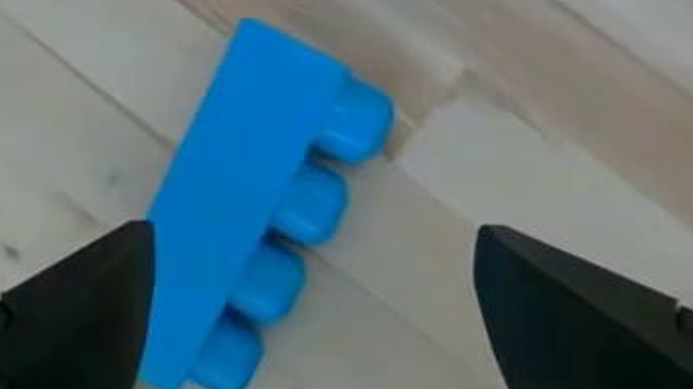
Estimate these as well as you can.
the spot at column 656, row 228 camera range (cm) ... 24.3
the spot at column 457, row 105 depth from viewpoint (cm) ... 23.6
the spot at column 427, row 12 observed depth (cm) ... 22.9
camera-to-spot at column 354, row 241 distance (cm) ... 24.6
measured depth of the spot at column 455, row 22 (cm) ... 23.0
